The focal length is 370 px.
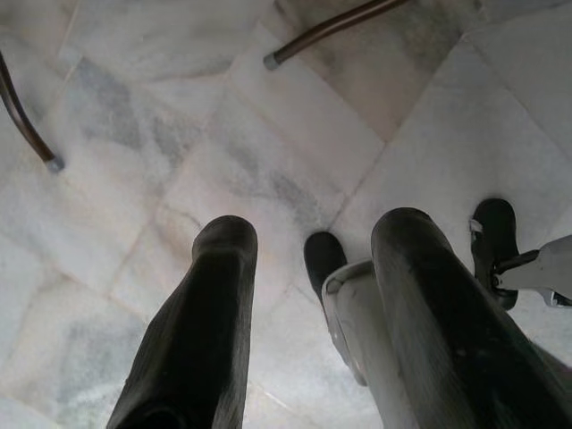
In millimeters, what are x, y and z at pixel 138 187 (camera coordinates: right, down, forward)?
(-255, -42, 612)

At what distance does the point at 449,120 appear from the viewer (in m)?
0.592

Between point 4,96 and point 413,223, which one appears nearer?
point 413,223

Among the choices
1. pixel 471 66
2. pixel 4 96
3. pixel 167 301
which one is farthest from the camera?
pixel 471 66

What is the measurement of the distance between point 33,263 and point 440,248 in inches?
28.57

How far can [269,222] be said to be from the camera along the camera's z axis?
1.992 feet

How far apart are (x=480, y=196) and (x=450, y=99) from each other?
0.166 metres

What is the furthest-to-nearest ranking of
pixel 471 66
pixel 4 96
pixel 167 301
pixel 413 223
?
pixel 471 66 > pixel 4 96 > pixel 413 223 > pixel 167 301

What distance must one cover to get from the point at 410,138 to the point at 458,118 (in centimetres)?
8.3

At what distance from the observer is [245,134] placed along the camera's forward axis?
0.603 m

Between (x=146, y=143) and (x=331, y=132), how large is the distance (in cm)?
31.0

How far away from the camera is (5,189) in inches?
24.38

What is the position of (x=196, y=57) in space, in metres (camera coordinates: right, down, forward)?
(-0.155, -0.257, 0.602)

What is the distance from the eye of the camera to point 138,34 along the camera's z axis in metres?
0.604

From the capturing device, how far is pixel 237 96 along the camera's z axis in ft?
1.974

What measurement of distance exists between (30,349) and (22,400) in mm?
92

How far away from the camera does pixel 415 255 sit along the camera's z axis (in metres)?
0.079

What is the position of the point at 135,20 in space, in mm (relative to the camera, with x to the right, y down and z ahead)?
(-257, -321, 604)

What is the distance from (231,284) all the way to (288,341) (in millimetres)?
577

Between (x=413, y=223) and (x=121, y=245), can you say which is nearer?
(x=413, y=223)

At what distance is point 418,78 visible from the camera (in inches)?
23.31

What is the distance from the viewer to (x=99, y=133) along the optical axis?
2.002 ft
